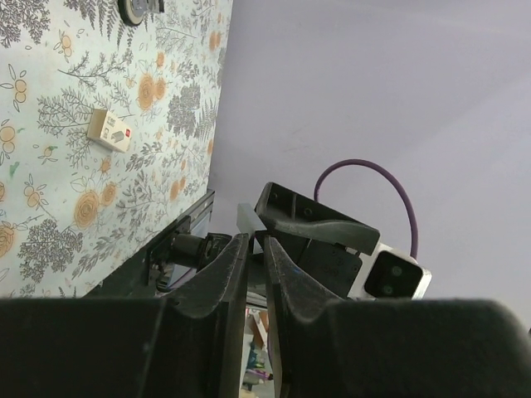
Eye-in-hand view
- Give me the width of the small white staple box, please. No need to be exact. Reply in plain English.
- 34 mm or so.
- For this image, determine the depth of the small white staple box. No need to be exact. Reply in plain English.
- It's about 330 mm away.
